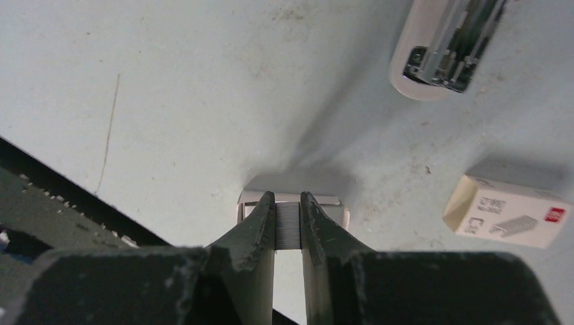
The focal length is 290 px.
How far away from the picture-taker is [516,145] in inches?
5.95

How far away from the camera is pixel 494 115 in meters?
0.14

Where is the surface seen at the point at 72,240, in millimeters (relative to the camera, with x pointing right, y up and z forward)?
(-138, -49, 183)

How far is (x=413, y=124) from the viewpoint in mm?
147

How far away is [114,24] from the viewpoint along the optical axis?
5.02 inches

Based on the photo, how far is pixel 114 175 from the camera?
0.535ft

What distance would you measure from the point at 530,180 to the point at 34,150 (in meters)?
0.27

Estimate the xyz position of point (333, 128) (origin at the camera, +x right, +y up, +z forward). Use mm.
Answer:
(22, 18, 148)

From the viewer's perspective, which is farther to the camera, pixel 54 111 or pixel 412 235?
pixel 412 235

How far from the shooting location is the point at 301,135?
0.493ft

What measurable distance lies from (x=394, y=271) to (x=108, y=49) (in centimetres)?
15.2

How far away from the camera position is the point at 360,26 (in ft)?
0.42

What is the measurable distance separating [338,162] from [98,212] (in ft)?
0.48

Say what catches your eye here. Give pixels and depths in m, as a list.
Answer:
- small open white tray (332, 200): 0.163 m

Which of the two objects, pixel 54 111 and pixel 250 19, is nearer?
pixel 250 19

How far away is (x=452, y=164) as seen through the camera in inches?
6.17

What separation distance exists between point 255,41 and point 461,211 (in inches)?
5.39
